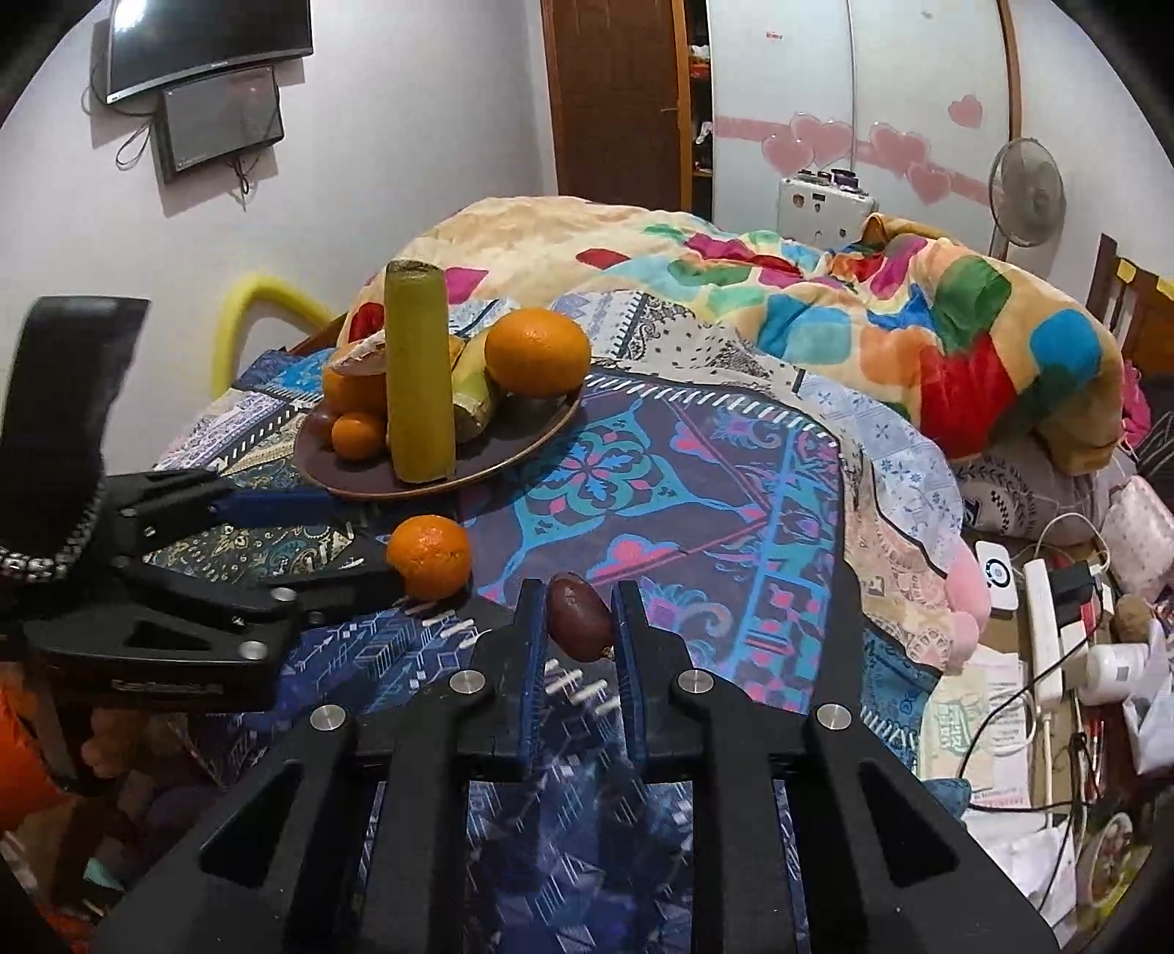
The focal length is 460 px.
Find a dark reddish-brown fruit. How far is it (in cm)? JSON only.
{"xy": [576, 617], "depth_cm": 11.0}
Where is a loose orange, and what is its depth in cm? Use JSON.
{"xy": [428, 555], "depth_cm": 17.2}
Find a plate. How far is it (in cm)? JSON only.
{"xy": [514, 459], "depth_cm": 22.1}
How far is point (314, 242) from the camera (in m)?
1.181
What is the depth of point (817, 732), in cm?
6.0
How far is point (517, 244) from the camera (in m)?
0.711
